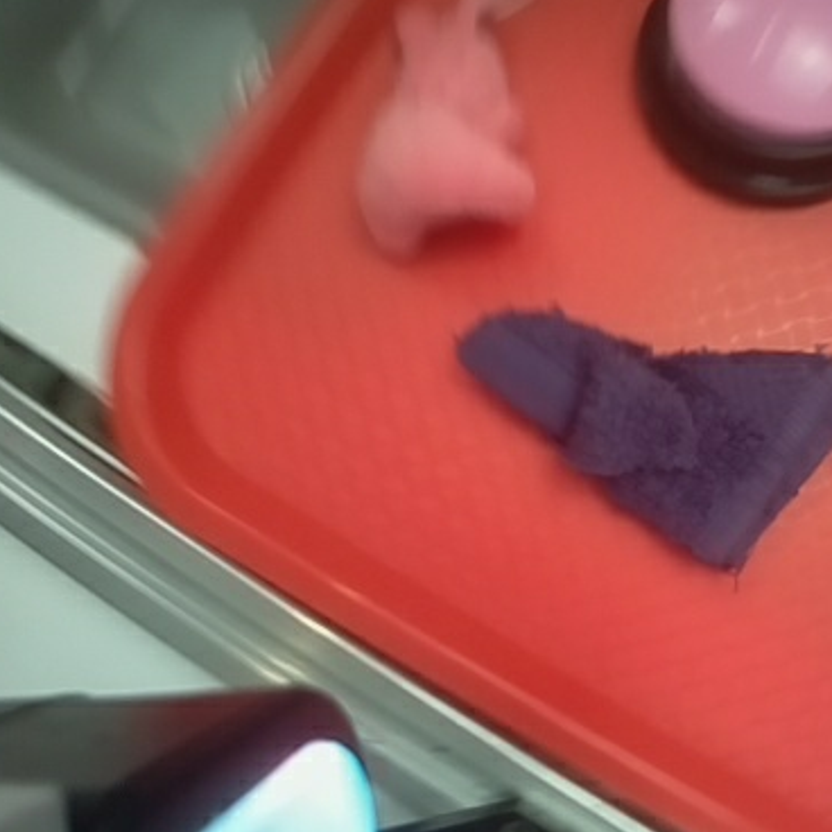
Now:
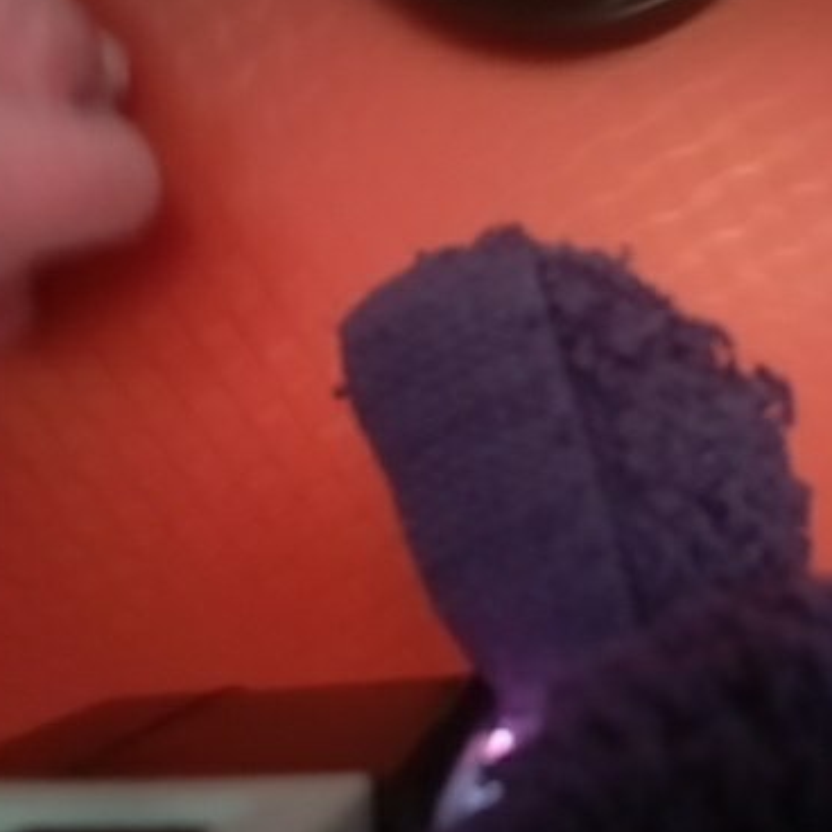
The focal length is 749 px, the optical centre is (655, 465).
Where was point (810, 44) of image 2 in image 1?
out of view
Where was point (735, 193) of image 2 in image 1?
[818, 300]
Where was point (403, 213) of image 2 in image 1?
[635, 258]
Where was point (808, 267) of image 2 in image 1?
out of view
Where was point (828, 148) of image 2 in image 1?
out of view
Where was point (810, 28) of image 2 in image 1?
out of view
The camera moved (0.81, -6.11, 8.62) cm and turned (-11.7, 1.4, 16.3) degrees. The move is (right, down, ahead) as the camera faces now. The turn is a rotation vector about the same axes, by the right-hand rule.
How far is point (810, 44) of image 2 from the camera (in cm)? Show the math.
Same point in image 1: out of view, so can't triangulate
Depth ≈ 13.3 cm
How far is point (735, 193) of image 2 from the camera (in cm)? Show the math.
Same point in image 1: (818, 300)
Lens distortion: small
Corrected for the turn = (818, 300) rotated by (11.7, -1.4, -16.3) degrees = (731, 92)
Shift in y = 92 − 193 = -101 px
Pixels from centre = 92 − 465 = -373 px
Depth = (focal length × move down − pixels from centre × move ahead) ÷ shift = (749 × (-6.11) − (-373) × 8.62) ÷ (-101) = (-4576.39 − (-3215.26)) ÷ (-101) = -1361.13 ÷ (-101) = 13.5 cm
